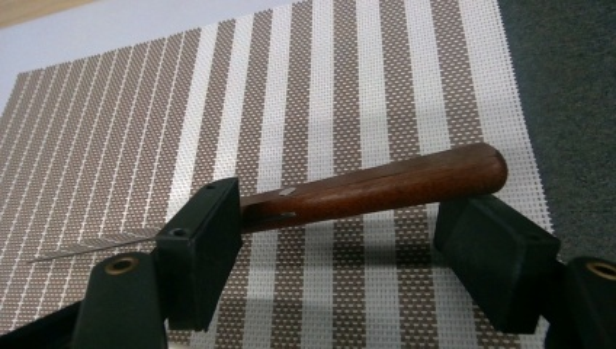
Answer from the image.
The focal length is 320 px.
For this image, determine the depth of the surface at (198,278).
0.068m
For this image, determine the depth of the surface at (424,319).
0.102m
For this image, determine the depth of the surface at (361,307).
0.108m
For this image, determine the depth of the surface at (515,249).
0.063m
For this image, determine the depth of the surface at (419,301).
0.104m
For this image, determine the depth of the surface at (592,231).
0.706m
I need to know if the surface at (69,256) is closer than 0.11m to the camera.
no
